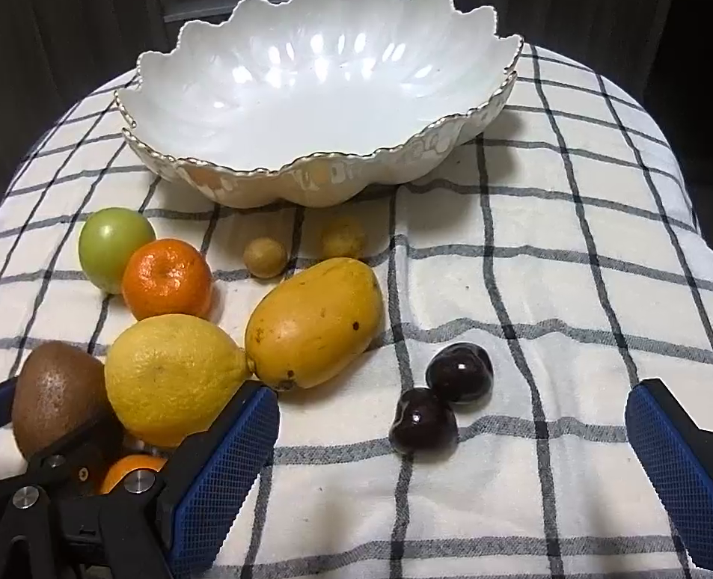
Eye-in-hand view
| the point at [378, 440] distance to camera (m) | 0.190 |
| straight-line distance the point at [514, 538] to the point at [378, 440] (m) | 0.070 |
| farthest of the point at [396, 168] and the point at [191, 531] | point at [396, 168] |
